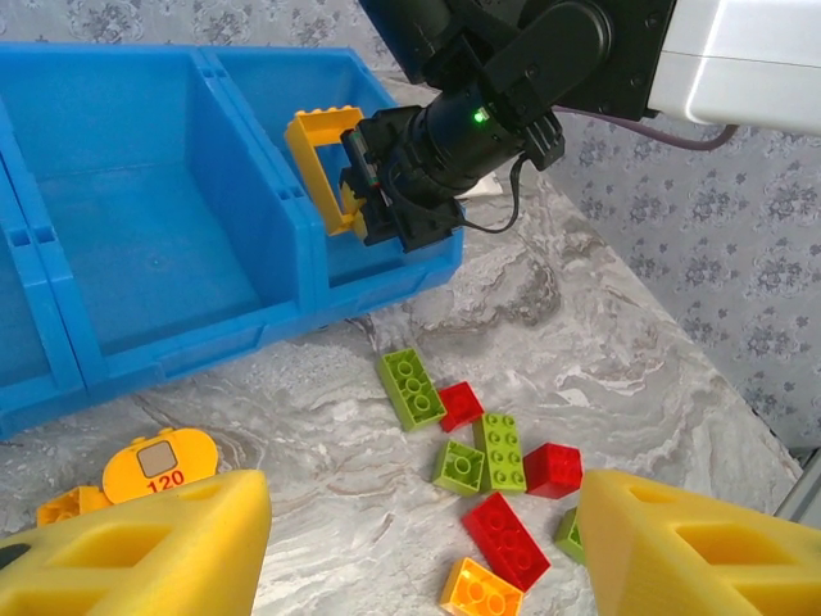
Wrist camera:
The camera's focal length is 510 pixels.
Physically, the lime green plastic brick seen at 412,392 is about 64 mm in length.
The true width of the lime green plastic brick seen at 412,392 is 36 mm.
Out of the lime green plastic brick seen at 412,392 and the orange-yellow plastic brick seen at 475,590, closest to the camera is the orange-yellow plastic brick.
